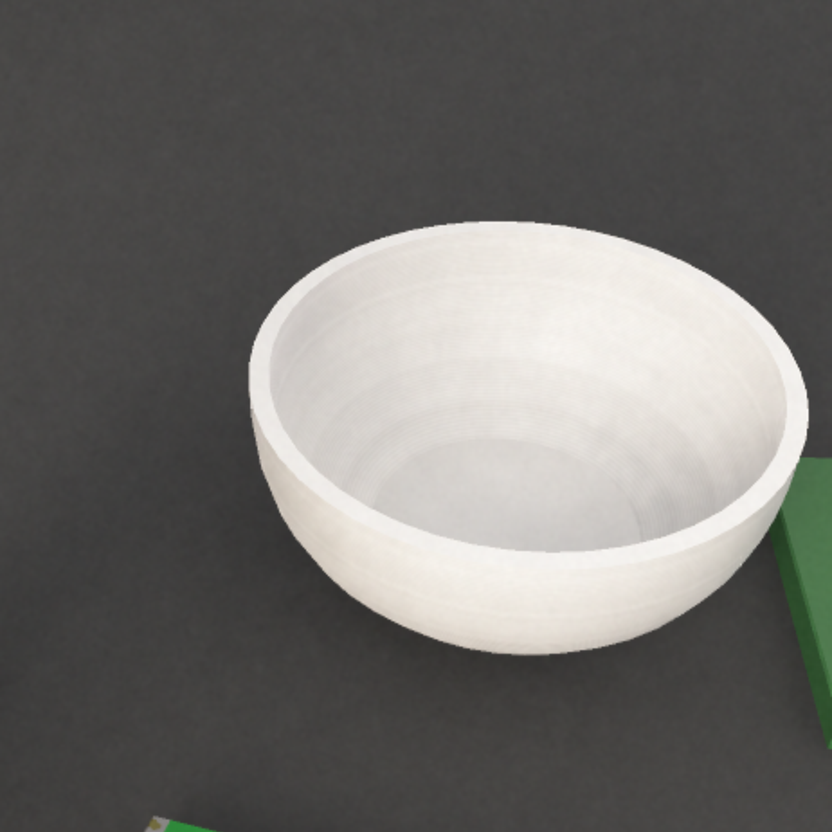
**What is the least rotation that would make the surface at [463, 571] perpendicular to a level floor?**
Around 1°.

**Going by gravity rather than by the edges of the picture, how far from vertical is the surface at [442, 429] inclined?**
Around 50°.

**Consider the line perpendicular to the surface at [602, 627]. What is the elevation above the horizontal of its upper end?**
Around 14°.

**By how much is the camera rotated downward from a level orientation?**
Around 40°.

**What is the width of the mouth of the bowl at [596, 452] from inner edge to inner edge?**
Around 9 centimeters.

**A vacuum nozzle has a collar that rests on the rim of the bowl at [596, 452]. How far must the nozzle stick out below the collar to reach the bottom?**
Around 4 centimeters.

